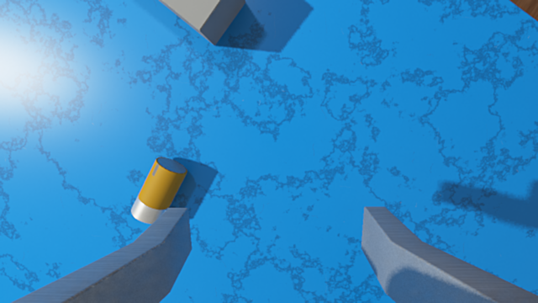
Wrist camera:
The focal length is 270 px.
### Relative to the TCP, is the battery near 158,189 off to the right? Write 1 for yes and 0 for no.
0

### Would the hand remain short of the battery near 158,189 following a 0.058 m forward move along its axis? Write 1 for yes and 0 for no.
1

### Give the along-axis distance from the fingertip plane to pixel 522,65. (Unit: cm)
17.4 cm

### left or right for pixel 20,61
left

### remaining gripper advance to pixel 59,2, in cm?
18.0 cm

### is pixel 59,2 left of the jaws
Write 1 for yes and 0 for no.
1

